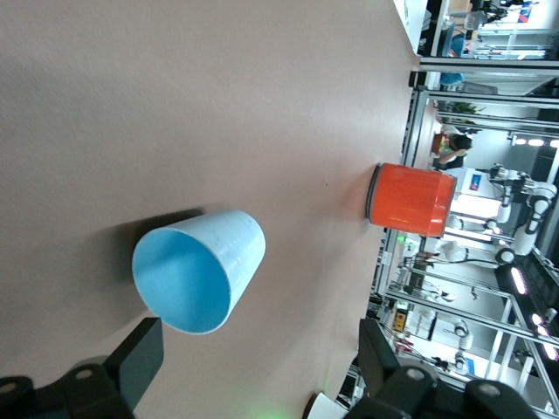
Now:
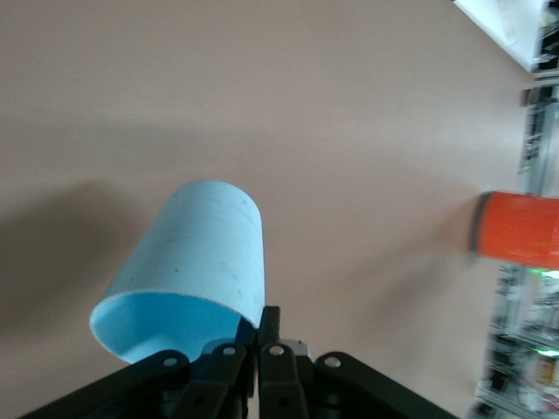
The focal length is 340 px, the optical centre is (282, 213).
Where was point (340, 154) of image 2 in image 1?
[262, 95]
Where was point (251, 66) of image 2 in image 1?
out of view
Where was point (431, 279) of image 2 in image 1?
[334, 246]
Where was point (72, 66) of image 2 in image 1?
out of view
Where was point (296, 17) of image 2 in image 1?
out of view
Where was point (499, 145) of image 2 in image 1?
[391, 119]
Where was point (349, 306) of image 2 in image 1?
[263, 276]
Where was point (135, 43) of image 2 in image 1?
out of view
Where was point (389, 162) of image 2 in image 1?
[308, 117]
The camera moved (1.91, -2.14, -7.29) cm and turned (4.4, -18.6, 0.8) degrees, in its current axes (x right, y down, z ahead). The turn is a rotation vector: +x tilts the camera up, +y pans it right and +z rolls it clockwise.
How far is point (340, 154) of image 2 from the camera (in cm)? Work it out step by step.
In image 1: (262, 95)
Lens distortion: small
Corrected for the turn = (262, 95) rotated by (-4.4, 18.6, -0.8) degrees = (372, 120)
Disparity in y = 120 − 154 = -34 px
Pixels from centre = 120 − 213 = -93 px
Depth = (focal length × move down − pixels from centre × move ahead) ÷ disparity = (340 × (-2.14) − (-93) × (-7.29)) ÷ (-34) = (-727.6 − 677.97) ÷ (-34) = -1405.57 ÷ (-34) = 41.3 cm
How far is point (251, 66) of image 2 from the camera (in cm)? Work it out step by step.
In image 1: out of view, so can't triangulate
Depth by eye ≈ 29.8 cm
